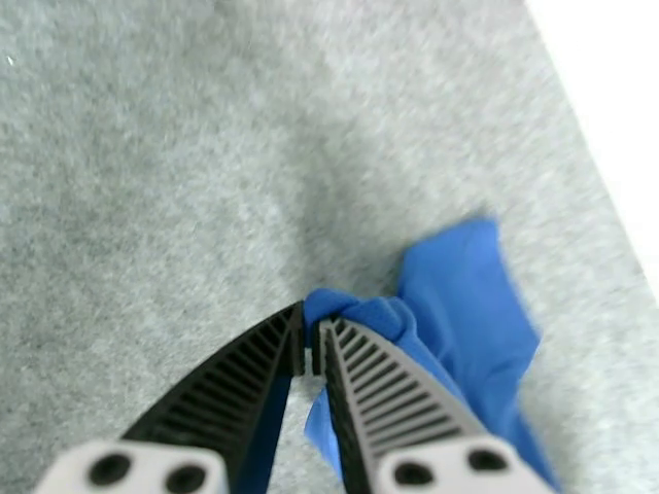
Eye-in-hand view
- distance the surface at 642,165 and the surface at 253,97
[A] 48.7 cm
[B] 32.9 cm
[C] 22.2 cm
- B
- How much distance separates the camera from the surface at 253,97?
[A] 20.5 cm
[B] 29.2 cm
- B
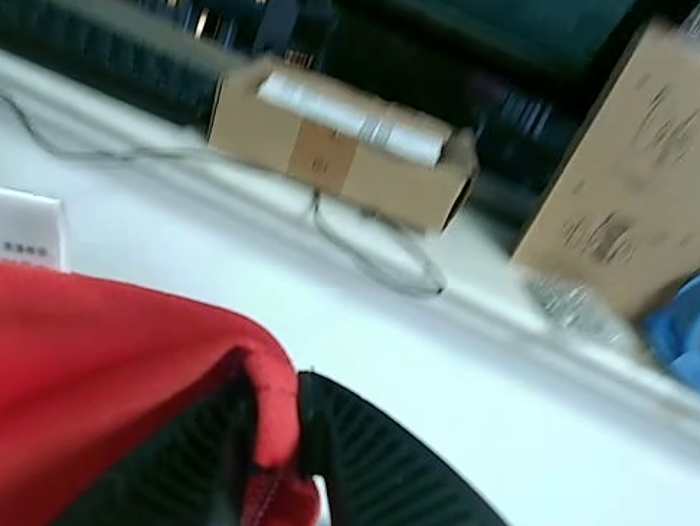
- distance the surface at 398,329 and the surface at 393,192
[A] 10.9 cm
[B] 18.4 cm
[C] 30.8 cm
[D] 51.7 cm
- A
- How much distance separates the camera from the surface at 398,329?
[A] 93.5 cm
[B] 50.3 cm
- B
